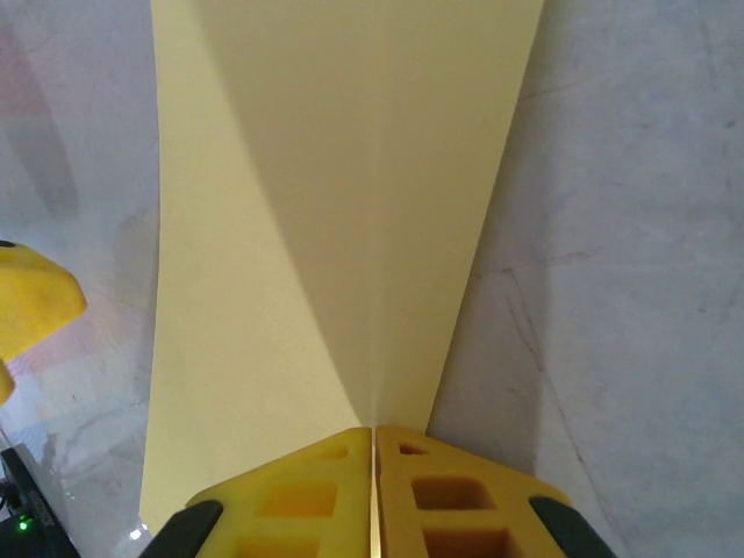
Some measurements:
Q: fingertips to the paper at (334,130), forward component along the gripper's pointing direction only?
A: 18 millimeters
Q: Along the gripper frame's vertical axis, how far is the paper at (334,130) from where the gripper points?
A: 60 millimeters up
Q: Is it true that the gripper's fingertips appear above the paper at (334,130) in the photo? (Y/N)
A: N
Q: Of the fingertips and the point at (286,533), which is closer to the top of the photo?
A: the fingertips
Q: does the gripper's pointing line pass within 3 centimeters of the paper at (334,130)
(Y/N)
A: N
